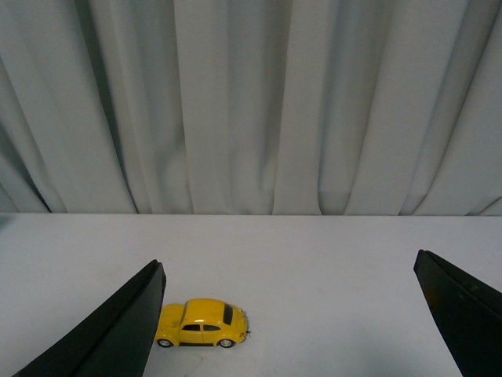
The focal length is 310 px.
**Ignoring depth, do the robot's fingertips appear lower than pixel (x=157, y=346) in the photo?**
No

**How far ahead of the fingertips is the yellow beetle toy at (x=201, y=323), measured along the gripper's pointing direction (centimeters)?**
14.3 centimeters

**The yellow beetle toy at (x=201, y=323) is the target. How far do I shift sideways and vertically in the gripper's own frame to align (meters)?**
Left by 0.061 meters, then down by 0.220 meters

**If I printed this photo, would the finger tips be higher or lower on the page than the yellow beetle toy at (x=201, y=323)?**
Higher

